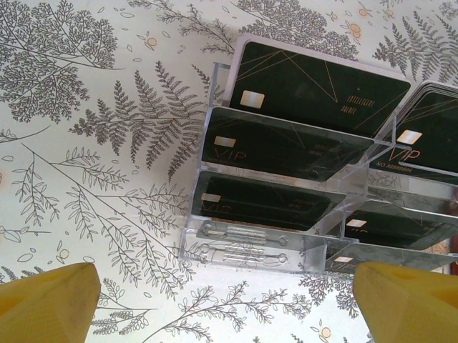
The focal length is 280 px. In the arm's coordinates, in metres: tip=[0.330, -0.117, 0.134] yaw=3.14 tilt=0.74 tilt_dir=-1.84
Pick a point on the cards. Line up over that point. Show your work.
Cards: pixel (315, 93)
Where the gripper would land: (198, 257)
Gap right in the image: about 0.047 m
Gap up in the image: about 0.082 m
Image right, in the arm's axes = (cos(yaw), sin(yaw)) = (cos(3.14), sin(3.14)) = (-1.000, 0.002)
Image up, in the arm's axes = (-sin(yaw), cos(yaw)) = (-0.002, -1.000)
Move = gap right * image right + gap up * image up = 0.047 * (-1.000, 0.002) + 0.082 * (-0.002, -1.000) = (-0.047, -0.082) m
Goal = tip + move = (0.330, -0.117) + (-0.047, -0.082) = (0.283, -0.199) m
Distance to move = sqrt((-0.047)^2 + (-0.082)^2) = 0.095 m
Lined up to begin with (within 0.02 m)? 0.095 >= 0.02, so no
